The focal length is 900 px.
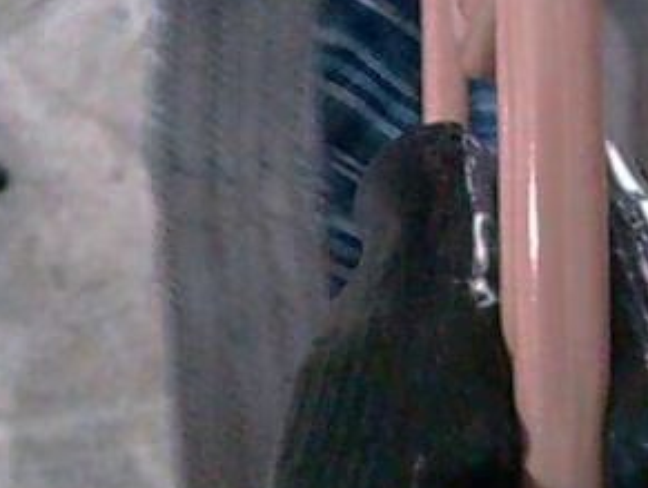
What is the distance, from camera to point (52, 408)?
0.79m

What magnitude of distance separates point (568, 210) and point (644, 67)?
33.29 inches

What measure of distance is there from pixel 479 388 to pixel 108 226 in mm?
816

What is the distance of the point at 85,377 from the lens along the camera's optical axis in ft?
2.62

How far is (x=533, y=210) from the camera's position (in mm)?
61

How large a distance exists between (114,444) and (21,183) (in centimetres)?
26.4

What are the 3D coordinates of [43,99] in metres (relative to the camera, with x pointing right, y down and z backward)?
(-0.270, -0.142, -0.909)

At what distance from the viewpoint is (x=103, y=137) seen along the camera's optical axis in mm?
884

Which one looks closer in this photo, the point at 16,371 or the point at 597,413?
the point at 597,413

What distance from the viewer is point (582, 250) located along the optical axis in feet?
0.20

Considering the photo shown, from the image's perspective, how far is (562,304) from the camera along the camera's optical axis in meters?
0.06

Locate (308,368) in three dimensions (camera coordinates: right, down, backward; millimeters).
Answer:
(-1, 9, -65)

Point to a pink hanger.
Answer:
(553, 70)

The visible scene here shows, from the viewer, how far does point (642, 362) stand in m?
0.06

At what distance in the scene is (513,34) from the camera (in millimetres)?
63

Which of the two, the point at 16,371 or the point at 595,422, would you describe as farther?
the point at 16,371
